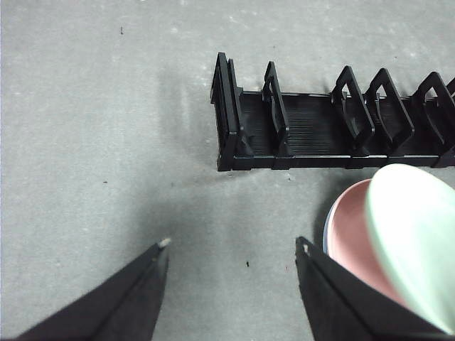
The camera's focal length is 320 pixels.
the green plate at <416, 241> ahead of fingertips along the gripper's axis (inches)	6.4
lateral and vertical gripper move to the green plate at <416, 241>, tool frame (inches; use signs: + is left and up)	-6.9, -4.0
